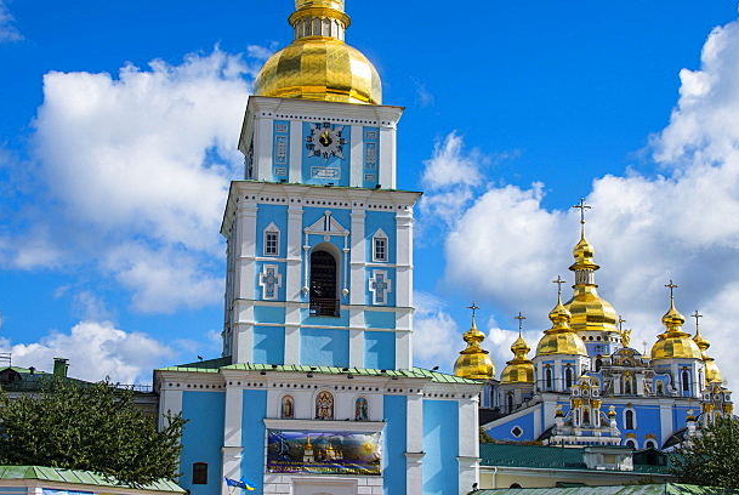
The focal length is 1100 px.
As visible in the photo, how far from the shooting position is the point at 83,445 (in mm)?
34968

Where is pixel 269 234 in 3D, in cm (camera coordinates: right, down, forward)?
(-395, -51, 4339)

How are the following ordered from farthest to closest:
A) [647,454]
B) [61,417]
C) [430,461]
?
[647,454], [430,461], [61,417]

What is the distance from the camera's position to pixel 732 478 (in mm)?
44913

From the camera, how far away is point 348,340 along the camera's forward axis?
140 feet

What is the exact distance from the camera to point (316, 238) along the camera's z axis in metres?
43.7

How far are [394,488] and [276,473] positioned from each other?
453 centimetres

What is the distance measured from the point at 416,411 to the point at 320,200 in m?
9.26

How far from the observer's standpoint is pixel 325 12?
48.4 metres

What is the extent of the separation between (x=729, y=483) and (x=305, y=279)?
1821 cm

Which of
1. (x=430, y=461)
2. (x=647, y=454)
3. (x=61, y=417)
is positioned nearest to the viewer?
(x=61, y=417)

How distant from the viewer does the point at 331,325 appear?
42808 millimetres

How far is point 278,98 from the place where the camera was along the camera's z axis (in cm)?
4453

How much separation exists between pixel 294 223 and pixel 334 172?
9.54 ft

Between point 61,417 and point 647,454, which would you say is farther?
point 647,454

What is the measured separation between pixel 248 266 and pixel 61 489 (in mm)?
14101

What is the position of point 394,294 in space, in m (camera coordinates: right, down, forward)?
(1.01, 1.86, 43.64)

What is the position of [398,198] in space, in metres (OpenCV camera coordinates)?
(1.17, -1.99, 44.35)

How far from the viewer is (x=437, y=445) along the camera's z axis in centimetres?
4219

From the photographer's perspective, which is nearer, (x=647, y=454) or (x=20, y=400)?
(x=20, y=400)

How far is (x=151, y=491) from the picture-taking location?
35.9 meters

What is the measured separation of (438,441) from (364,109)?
1379 cm

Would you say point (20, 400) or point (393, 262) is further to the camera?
point (393, 262)
